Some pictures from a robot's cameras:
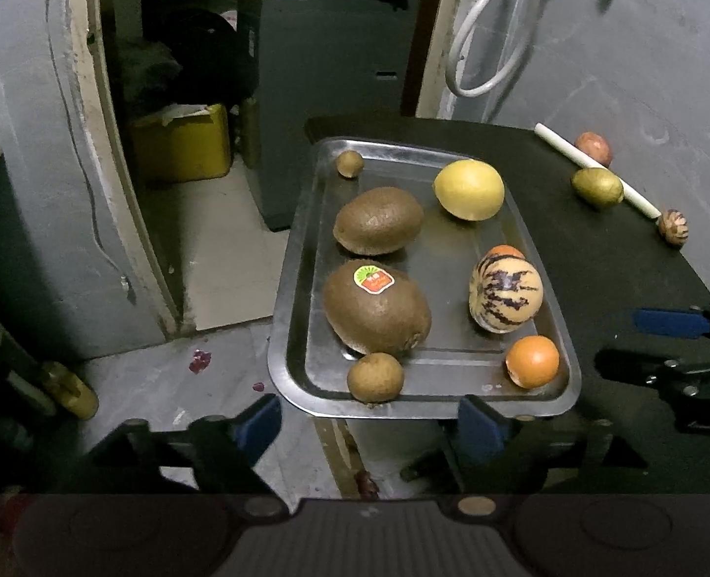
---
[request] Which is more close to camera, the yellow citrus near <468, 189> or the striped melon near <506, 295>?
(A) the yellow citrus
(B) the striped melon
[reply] B
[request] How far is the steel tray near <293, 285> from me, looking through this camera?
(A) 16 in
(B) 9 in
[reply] B
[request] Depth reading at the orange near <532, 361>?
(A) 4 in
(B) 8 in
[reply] B
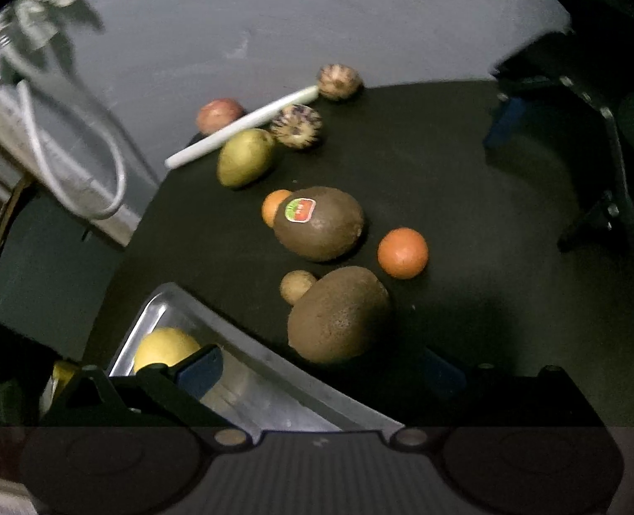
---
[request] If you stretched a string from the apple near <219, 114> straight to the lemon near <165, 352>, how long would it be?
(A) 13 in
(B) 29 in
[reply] A
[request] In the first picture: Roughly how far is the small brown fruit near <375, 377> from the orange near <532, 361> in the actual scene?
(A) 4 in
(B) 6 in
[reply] A
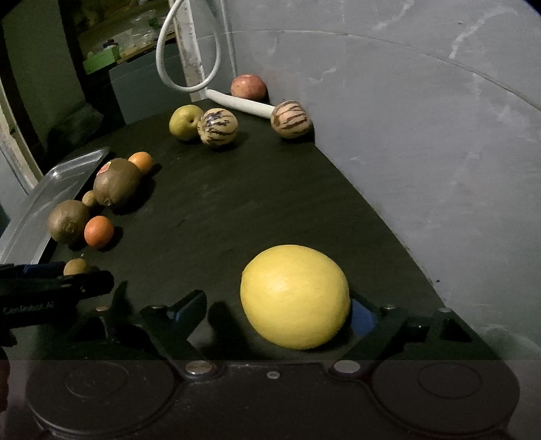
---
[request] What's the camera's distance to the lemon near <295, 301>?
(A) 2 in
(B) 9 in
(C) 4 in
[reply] C
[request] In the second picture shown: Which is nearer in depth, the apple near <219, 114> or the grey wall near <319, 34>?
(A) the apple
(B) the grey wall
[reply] B
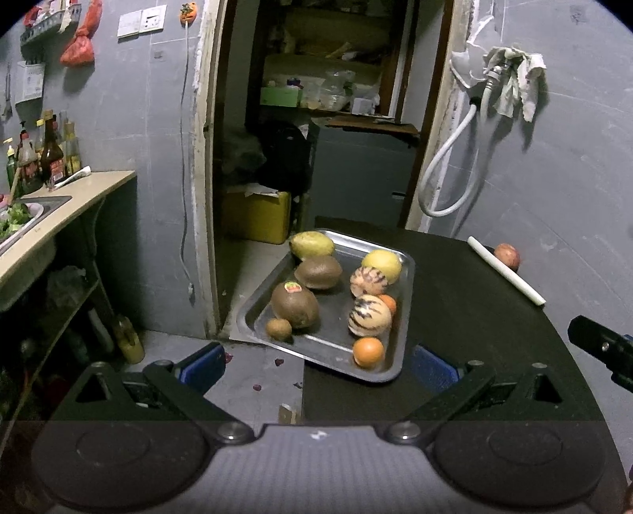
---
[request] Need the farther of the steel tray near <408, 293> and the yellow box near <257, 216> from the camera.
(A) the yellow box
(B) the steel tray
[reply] A
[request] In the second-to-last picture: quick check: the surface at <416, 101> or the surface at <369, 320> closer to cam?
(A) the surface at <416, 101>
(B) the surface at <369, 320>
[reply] B
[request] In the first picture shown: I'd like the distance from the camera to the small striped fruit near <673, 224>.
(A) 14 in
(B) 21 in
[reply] A
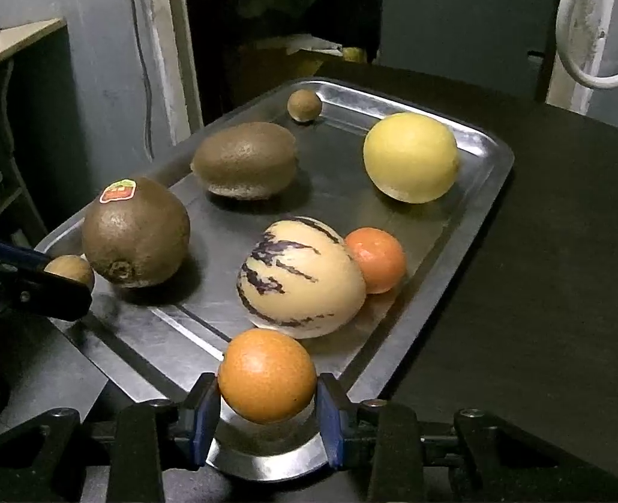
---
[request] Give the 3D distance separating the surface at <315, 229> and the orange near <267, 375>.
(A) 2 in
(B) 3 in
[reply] B
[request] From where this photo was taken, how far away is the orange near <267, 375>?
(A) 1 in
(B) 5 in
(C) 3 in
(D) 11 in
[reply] B
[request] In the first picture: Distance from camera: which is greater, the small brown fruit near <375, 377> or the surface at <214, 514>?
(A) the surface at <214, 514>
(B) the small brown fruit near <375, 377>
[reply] B
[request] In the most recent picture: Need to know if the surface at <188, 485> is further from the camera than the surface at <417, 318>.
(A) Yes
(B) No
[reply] B
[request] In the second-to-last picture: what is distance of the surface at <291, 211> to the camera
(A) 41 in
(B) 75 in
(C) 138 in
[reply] B
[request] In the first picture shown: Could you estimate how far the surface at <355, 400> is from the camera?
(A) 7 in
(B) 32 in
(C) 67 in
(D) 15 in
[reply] A
